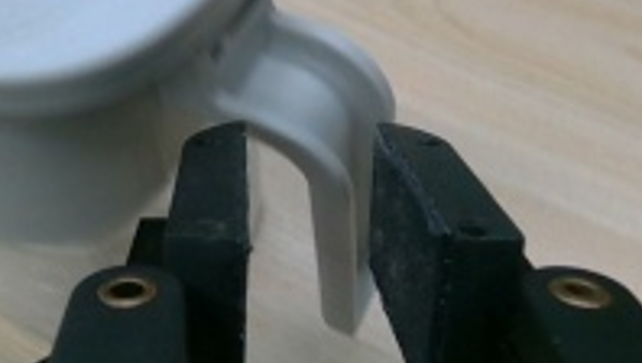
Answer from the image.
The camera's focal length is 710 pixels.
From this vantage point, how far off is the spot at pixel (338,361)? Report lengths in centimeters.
18.1 cm

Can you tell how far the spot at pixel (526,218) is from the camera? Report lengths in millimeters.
206 mm

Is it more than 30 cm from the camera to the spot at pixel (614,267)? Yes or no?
no

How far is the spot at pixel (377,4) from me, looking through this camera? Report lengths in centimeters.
25.0 cm

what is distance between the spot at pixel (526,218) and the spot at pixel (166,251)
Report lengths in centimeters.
15.1 cm

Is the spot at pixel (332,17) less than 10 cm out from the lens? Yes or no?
no

